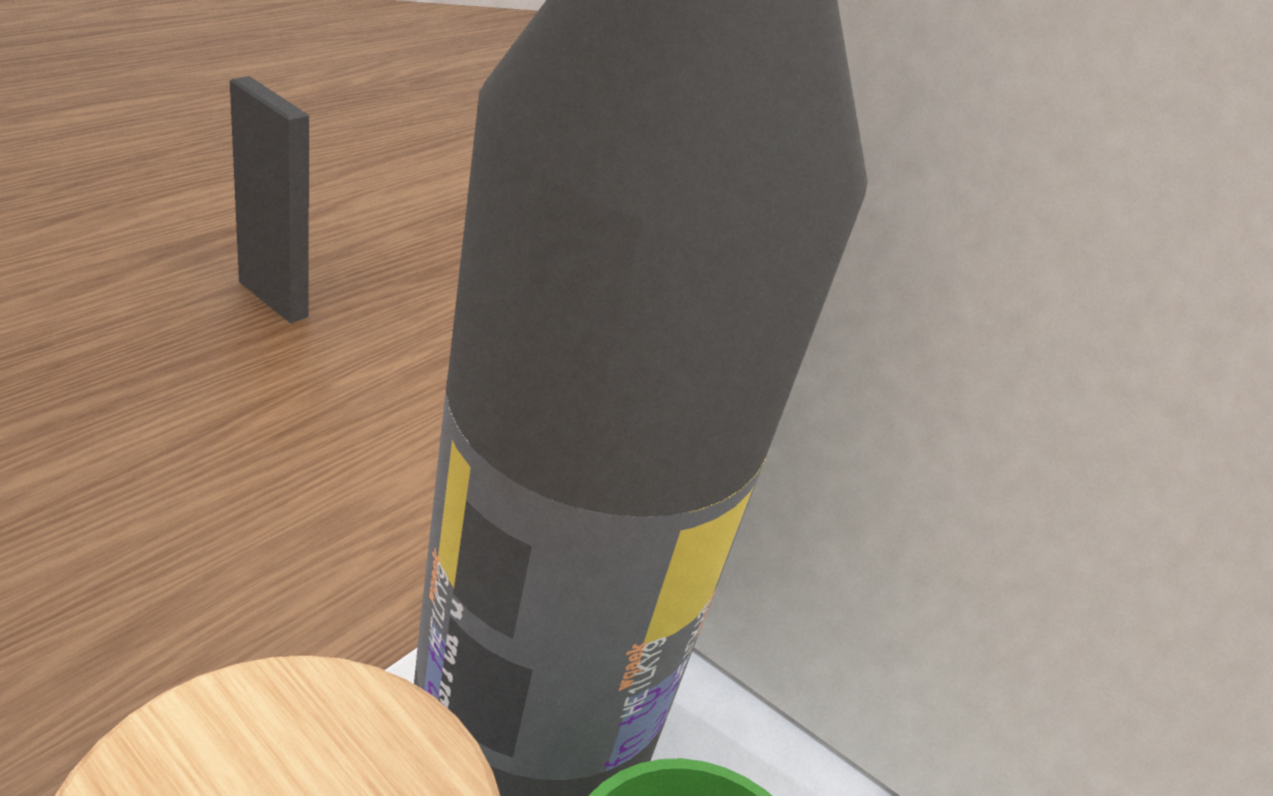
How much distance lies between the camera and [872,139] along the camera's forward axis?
273 mm

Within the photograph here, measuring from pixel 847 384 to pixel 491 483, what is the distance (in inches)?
4.84

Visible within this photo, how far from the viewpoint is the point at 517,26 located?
311.3 cm

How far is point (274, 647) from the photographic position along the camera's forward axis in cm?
123.1

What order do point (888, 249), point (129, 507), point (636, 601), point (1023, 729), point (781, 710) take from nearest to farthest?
point (636, 601)
point (888, 249)
point (1023, 729)
point (781, 710)
point (129, 507)

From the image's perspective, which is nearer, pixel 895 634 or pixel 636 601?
pixel 636 601

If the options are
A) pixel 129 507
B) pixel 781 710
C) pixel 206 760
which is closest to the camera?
pixel 206 760

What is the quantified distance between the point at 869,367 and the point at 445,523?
133 millimetres

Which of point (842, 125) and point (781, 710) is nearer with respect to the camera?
point (842, 125)

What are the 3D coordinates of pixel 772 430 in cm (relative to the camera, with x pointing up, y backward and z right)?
(-0.8, -24.8, 3.4)

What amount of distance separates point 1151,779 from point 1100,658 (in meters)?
0.043

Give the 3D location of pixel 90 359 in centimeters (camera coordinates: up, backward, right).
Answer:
(6.0, -156.1, -84.9)

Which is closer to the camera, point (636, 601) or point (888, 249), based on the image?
point (636, 601)

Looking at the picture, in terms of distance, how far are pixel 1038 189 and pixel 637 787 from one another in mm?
187

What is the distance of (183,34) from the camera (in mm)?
2567

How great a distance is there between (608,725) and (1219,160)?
0.216 meters

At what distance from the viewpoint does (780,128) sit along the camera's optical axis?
0.190 meters

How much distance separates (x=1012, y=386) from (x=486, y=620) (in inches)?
6.22

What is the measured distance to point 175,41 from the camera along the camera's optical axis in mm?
2525

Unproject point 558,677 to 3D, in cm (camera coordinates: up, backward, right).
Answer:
(-7.6, -27.4, -2.1)

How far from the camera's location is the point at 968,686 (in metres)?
0.330

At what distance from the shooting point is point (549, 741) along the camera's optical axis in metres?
0.293

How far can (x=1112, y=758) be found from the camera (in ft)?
1.013
